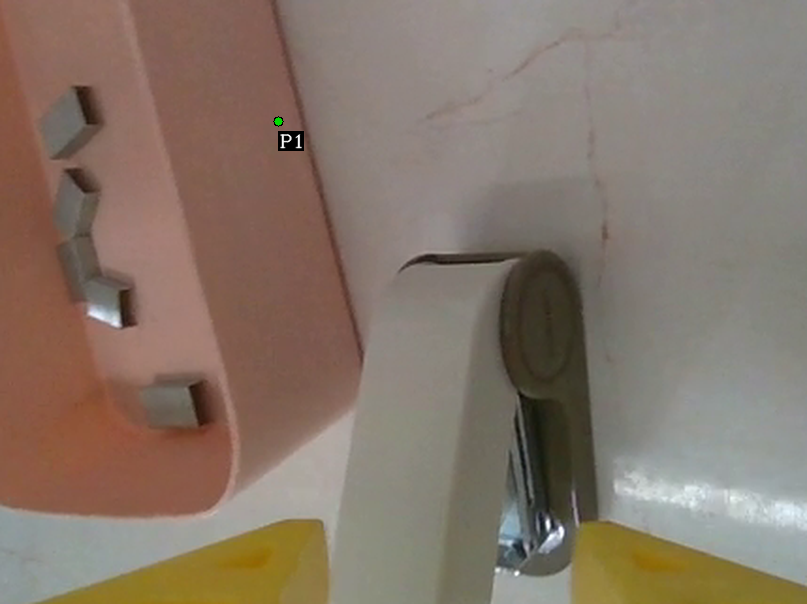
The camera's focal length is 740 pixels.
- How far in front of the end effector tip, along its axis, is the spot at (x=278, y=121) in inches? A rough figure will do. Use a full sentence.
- The spot at (x=278, y=121) lies ahead of the gripper tips, along the gripper axis, by 4 inches.
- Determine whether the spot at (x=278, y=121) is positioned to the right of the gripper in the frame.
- No.
